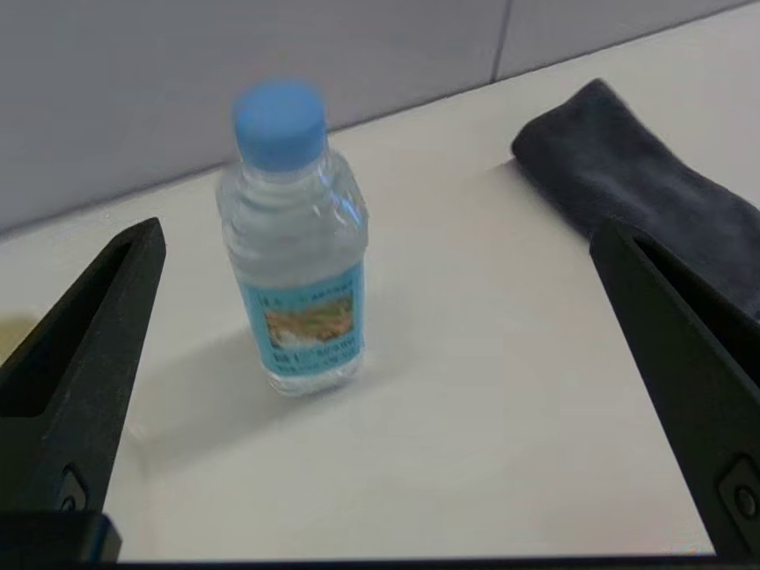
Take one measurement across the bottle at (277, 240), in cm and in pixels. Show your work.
Physical size ≈ 5.8 cm
Edge pixels: (229, 256), (366, 213)
Apparent size = √((366 - 229)² + (256 - 213)²) = 144 px
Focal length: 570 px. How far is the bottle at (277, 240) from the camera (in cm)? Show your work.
Depth = focal length × physical size / apparent size = 570 × 5.8 / 144 = 23.0 cm
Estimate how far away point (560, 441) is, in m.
0.301
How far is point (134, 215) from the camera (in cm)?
40.9
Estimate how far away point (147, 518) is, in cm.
28.2
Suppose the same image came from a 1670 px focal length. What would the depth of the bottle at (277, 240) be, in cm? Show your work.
Depth = focal length × physical size / apparent size = 1670 × 5.8 / 144 = 67.3 cm
